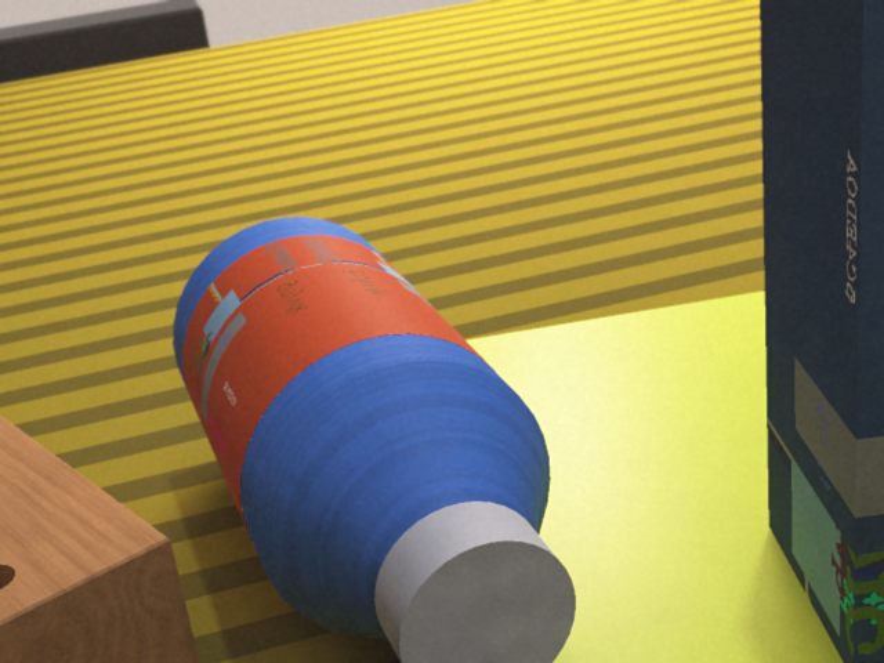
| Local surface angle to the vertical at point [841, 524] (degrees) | 0 degrees |
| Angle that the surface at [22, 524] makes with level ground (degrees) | 0 degrees |
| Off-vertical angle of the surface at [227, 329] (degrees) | 45 degrees |
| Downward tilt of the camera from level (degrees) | 24 degrees |
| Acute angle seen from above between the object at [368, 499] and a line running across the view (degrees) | 70 degrees |
